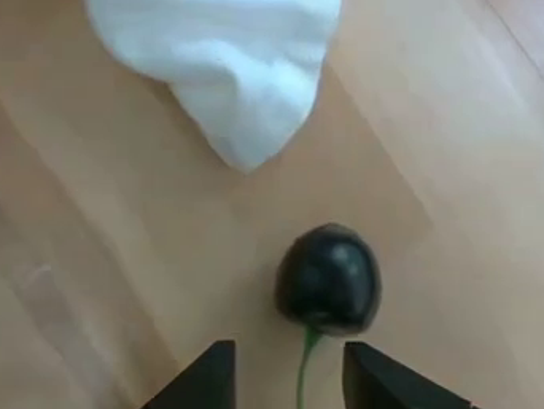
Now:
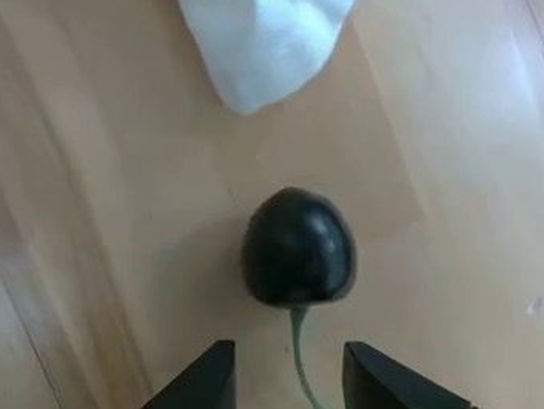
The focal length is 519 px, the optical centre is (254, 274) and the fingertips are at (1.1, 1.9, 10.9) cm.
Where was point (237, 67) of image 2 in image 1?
[232, 134]
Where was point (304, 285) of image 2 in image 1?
[328, 309]
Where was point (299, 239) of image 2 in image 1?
[323, 272]
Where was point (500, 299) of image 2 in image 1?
[529, 288]
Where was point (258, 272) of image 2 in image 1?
[287, 300]
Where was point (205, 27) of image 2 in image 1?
[198, 107]
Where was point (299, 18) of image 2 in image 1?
[278, 79]
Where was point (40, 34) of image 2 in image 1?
[61, 145]
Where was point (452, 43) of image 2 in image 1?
[427, 62]
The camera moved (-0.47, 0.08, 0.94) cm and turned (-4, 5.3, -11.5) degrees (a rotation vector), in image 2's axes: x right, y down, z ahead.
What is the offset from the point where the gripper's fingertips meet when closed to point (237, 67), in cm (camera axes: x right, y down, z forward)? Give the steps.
In image 1: (232, 134)
Lens distortion: small
Without the rotation = (232, 134) rotated by (4, -5.3, 11.5) degrees = (216, 87)
Disparity in x = 216 - 237 = -21 px
Pixels from centre = 216 - 254 = -38 px
Depth = (focal length * move right - pixels from centre * move ahead) / disparity = (519 * (-0.47) - (-38) * 0.94) / (-21) = (-243.93 - (-35.72)) / (-21) = -208.21 / (-21) = 9.9 cm
Right of the camera = (x - centre x) * depth / focal length = (237 - 254) * 9.9 / 519 = -0.3 cm
Down from the camera = (y - centre y) * depth / focal length = (67 - 274) * 9.9 / 519 = -3.9 cm
Offset = (right, down, depth) - fingertips = (-0.3, -3.9, 9.9) - (1.1, 1.9, 10.9) = (-1.4, -5.8, -1.0) cm
Between the fingers? no
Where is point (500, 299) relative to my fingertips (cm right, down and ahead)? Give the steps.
In image 1: (529, 288)
Lens distortion: small
Without the rotation = (529, 288) rotated by (4, -5.3, 11.5) degrees = (466, 300)
Disparity in x = 466 - 500 = -34 px
Pixels from centre = 466 - 254 = 212 px
Depth = (focal length * move right - pixels from centre * move ahead) / disparity = (519 * (-0.47) - 212 * 0.94) / (-34) = (-243.93 - 199.28) / (-34) = -443.21 / (-34) = 13.0 cm
Right of the camera = (x - centre x) * depth / focal length = (500 - 254) * 13.0 / 519 = 6.2 cm
Down from the camera = (y - centre y) * depth / focal length = (299 - 274) * 13.0 / 519 = 0.6 cm
Offset = (right, down, depth) - fingertips = (6.2, 0.6, 13.0) - (1.1, 1.9, 10.9) = (5.1, -1.3, 2.1) cm
Between the fingers? no
